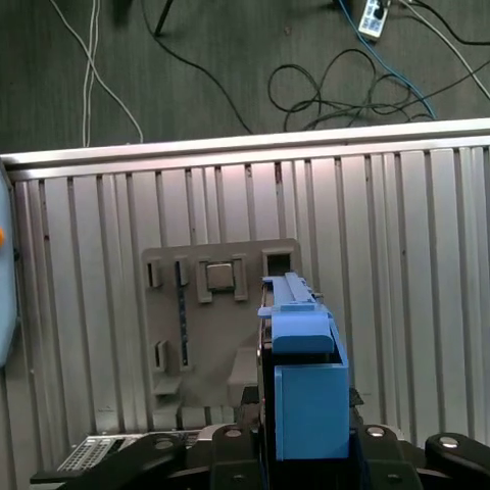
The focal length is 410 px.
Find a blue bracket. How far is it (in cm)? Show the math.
Position in the image: (310, 392)
Edges: (273, 370), (347, 361)
Span in pixels = √((347 - 273)² + (370 - 361)²) = 75 px
Real span ≈ 2.1 cm
Depth = focal length × real span / span in pixels = 410 × 2.1 / 75 = 11.5 cm
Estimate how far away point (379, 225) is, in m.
0.54
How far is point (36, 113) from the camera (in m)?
1.38
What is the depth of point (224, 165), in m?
0.54
